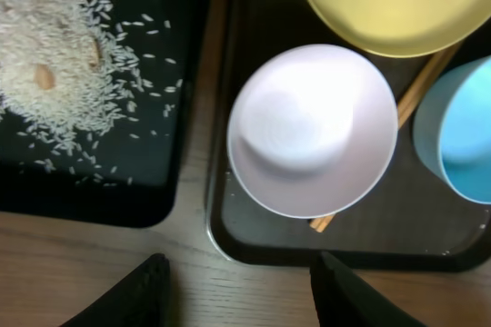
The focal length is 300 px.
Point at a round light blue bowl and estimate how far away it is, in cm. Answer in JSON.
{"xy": [471, 113], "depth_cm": 26.0}
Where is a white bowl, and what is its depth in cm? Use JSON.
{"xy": [314, 123], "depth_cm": 24.3}
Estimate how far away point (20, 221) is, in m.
0.240
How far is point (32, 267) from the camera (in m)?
0.253
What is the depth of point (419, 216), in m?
0.286
